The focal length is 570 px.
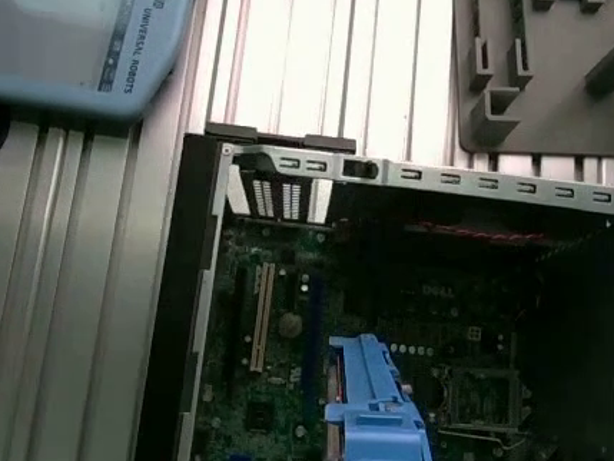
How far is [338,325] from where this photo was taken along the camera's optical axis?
1.501 ft

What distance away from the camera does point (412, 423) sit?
12.9 centimetres

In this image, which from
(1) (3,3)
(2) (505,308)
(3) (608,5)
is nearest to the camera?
(2) (505,308)

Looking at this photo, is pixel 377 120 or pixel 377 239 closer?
pixel 377 239

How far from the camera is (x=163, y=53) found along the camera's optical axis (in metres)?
0.48

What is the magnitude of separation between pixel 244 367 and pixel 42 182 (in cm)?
23.7

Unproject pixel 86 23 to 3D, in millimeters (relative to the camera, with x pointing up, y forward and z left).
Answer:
(174, 494, 186)

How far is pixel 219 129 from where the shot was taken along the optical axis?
343 mm

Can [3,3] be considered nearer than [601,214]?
No

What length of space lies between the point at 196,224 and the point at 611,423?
0.848 ft

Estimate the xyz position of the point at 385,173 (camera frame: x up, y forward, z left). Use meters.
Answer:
(0.031, 0.319, -0.044)

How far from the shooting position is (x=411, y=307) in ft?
1.51

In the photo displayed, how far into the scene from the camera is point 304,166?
318 mm

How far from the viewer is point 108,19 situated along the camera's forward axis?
0.49 metres

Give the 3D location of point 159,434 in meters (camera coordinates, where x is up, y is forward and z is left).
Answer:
(-0.103, 0.281, 0.075)

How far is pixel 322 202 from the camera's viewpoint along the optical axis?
17.67 inches

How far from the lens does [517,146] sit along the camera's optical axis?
19.89 inches

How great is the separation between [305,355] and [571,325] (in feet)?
0.65

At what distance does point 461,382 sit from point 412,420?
1.115 feet

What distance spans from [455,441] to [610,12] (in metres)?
0.42

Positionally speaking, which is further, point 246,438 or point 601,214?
point 246,438

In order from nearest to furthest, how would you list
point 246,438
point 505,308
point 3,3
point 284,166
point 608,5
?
point 284,166
point 246,438
point 505,308
point 3,3
point 608,5

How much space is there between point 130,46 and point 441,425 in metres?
0.40
